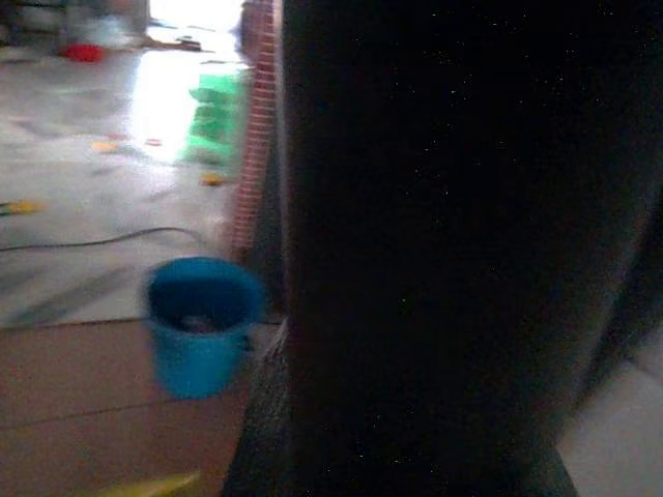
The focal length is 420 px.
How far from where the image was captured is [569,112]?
0.164 ft

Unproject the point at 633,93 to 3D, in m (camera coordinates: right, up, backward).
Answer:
(0.035, 0.017, -0.049)

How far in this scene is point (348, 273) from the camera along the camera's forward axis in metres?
0.061

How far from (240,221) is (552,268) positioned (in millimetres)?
1109

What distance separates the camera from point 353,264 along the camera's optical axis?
61 mm

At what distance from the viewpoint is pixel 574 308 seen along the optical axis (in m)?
0.061

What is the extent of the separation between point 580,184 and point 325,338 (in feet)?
0.137

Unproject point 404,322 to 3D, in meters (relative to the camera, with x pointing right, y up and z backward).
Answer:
(0.011, -0.012, -0.063)

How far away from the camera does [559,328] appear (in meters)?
0.062

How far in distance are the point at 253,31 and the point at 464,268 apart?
1126 millimetres

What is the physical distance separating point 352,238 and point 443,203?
13 millimetres

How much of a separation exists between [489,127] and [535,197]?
11mm

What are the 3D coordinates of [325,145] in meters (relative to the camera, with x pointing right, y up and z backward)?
(-0.001, 0.013, -0.055)

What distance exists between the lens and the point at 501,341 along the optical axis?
6.3cm

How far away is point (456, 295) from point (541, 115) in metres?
0.026

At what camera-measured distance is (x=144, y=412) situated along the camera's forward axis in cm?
93.8

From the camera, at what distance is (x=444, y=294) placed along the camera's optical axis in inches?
2.39

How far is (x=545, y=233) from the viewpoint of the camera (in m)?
0.056
